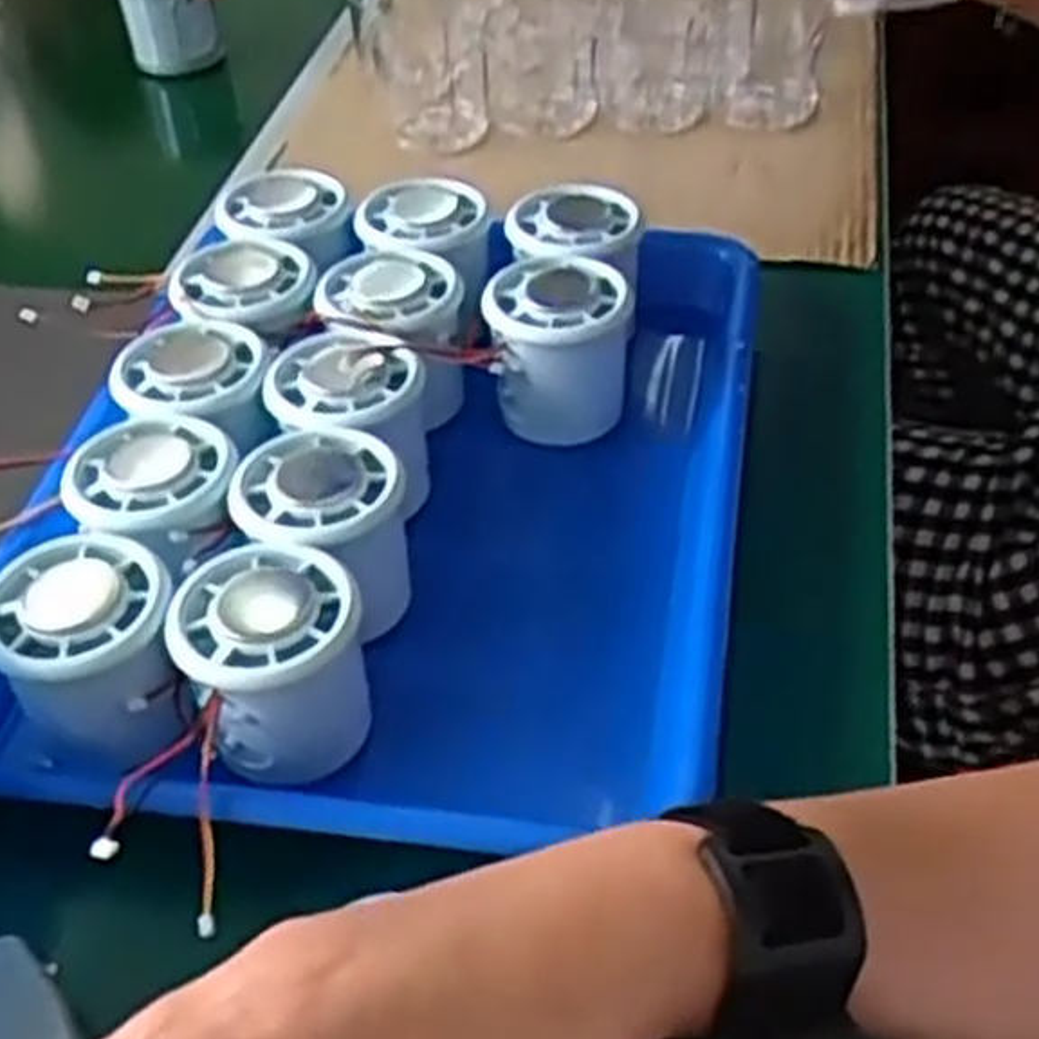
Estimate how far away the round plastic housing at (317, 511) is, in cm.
47.5
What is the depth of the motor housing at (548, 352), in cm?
55.8
